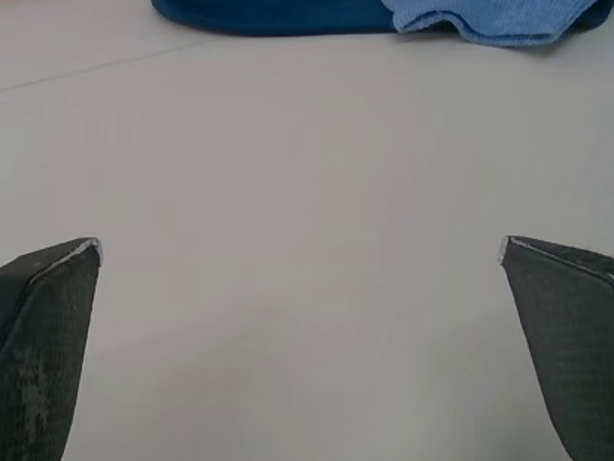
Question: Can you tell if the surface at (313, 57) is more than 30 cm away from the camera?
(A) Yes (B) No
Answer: B

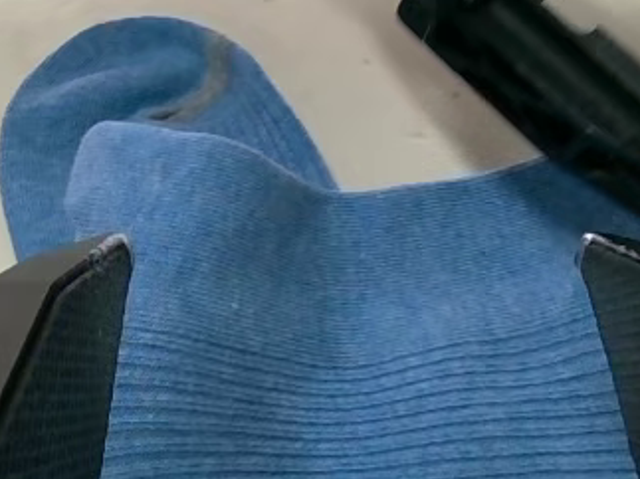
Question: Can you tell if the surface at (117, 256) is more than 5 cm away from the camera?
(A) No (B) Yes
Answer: B

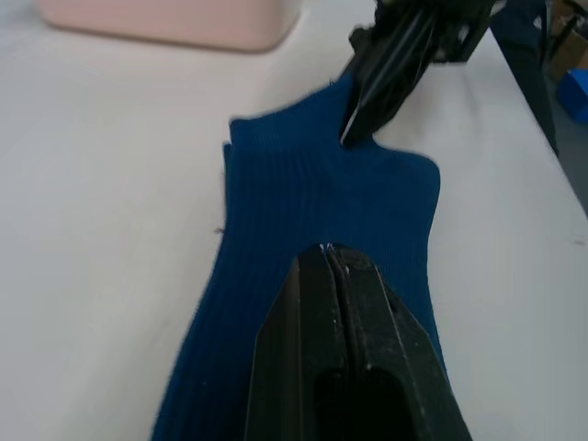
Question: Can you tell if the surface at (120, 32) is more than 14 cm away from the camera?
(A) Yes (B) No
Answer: A

